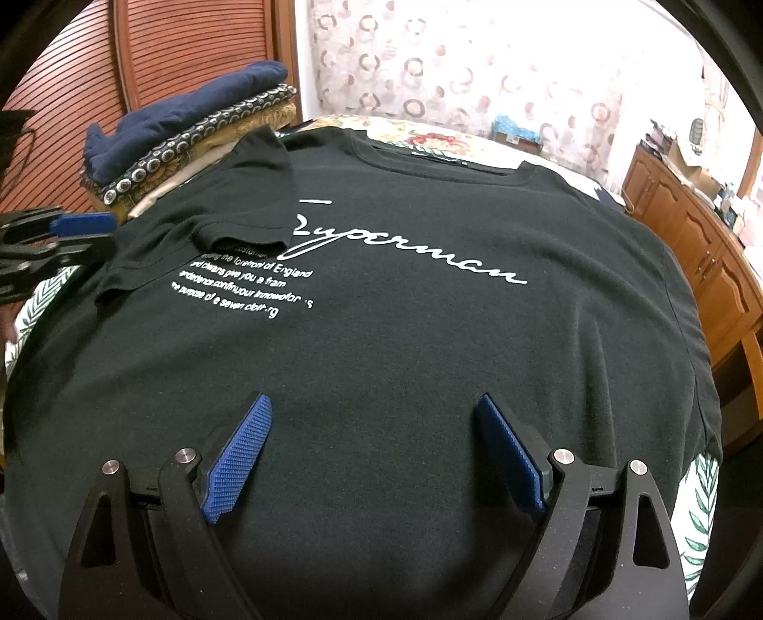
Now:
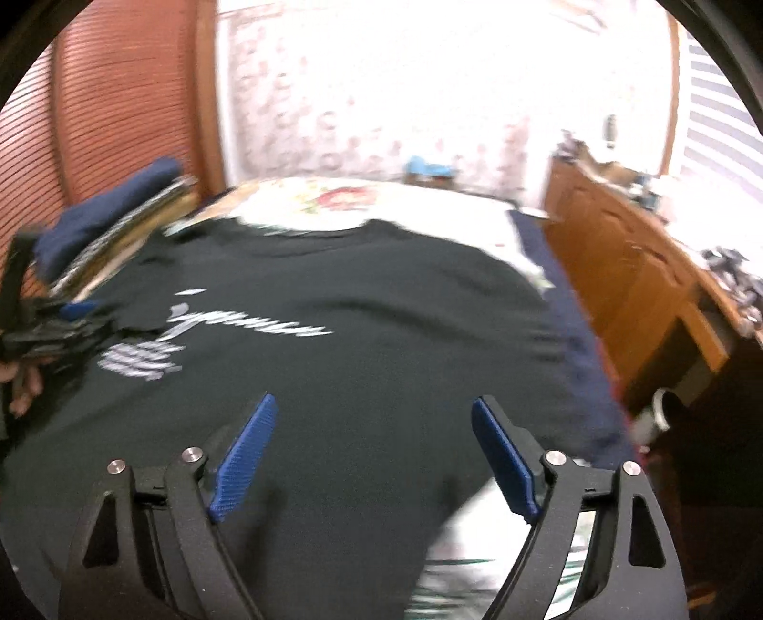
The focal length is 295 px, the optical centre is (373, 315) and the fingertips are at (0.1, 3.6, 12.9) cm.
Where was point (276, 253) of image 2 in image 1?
[427, 175]
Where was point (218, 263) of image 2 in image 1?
[349, 175]
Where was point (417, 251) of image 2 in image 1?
[591, 209]
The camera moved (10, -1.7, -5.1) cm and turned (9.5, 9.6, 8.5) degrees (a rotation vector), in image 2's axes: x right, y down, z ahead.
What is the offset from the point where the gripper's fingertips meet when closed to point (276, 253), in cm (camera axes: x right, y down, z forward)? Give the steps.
In image 1: (427, 175)
Lens distortion: too large to triangulate
Depth ≈ 30.4 cm
Right of the camera ≈ -10.5 cm
Down from the camera ≈ -6.8 cm
Offset = (right, down, depth) − fingertips = (-10.5, -6.8, 30.4) − (0.1, 3.6, 12.9) = (-10.6, -10.4, 17.5) cm
Would the fingertips close on that exact spot? no
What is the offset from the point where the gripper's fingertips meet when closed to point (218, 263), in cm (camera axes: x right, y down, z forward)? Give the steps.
In image 1: (349, 175)
Lens distortion: too large to triangulate
Depth ≈ 29.4 cm
Right of the camera ≈ -17.3 cm
Down from the camera ≈ -5.8 cm
Offset = (right, down, depth) − fingertips = (-17.3, -5.8, 29.4) − (0.1, 3.6, 12.9) = (-17.4, -9.4, 16.5) cm
Would the fingertips close on that exact spot? no
